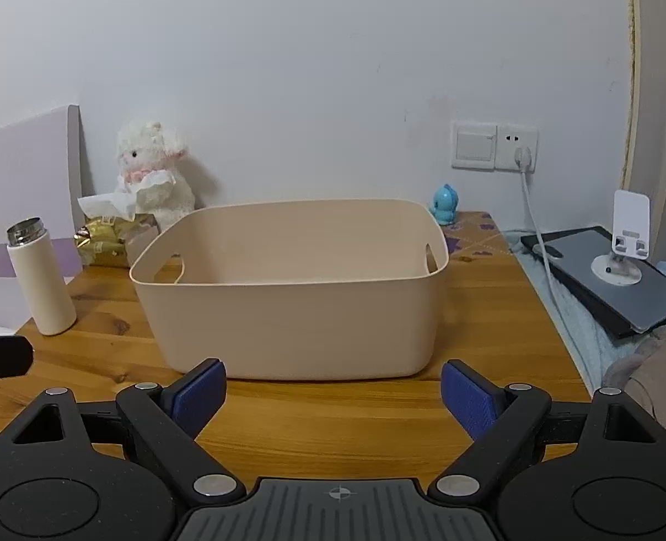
Question: What's the length of the vector from the dark laptop seen at (634, 292) to the white phone stand seen at (624, 242)? [millimetres] Roughly is fine.
Answer: Roughly 92 millimeters.

Question: Find the depth of the dark laptop seen at (634, 292). [millimetres] Roughly is fine.
Answer: That's 547 millimeters.

Question: What's the distance between the bin seen at (292, 313) and the surface at (65, 7)? [millimetres] Roughly is fine.
Answer: Roughly 888 millimeters.

Question: i need the depth for the surface at (186, 436)
[millimetres] Roughly is fine.
Answer: Its depth is about 72 millimeters.

Question: Compute the depth of the surface at (607, 383) in camera coordinates. [millimetres] Roughly is fine.
Answer: It's about 448 millimeters away.

Question: Say the depth of the bin seen at (292, 313). [millimetres] Roughly is fine.
Answer: The depth is 336 millimeters.

Question: The surface at (47, 469) closer than 30 millimeters to the lens?
Answer: No

